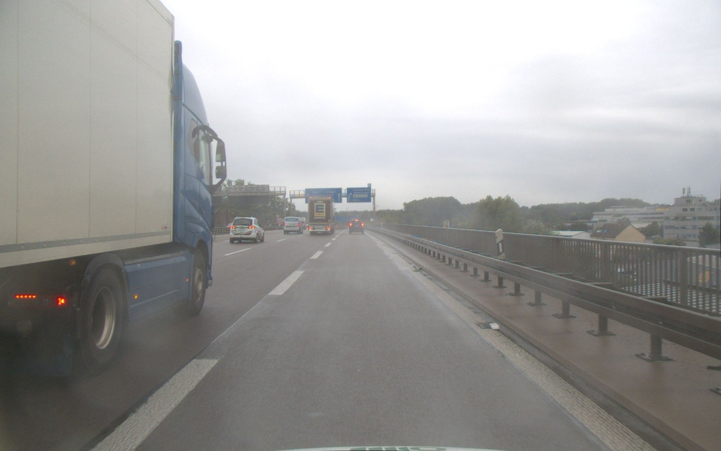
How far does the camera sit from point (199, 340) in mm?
7838

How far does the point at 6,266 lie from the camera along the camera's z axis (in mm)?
4132

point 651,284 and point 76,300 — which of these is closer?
point 76,300

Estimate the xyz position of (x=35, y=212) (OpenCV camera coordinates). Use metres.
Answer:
(-2.45, -0.06, 4.50)

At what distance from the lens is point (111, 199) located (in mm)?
5958

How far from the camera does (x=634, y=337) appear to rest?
23.8ft

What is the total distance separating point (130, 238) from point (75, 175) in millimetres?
1492

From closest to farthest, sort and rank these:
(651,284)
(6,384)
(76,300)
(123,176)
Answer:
(6,384), (76,300), (123,176), (651,284)

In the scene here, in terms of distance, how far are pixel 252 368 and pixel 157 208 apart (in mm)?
2566

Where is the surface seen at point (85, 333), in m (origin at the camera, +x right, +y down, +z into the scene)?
(-2.47, 0.93, 5.33)

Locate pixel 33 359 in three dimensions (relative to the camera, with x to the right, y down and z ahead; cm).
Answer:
(-238, 94, 433)

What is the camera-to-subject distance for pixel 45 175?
15.2 feet

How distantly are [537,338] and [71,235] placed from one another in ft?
17.9

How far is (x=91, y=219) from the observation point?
550 centimetres

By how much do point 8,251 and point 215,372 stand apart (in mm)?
2598

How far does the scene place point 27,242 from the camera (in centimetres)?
441

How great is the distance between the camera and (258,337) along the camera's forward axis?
8085mm

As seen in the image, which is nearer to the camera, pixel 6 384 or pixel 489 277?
pixel 6 384

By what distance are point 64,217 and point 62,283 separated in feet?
1.91

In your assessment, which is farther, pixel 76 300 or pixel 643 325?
pixel 643 325

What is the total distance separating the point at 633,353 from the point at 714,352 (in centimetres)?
194

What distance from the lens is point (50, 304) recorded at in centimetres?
483

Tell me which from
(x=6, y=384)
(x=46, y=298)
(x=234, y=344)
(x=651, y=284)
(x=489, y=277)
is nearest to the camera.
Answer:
(x=6, y=384)
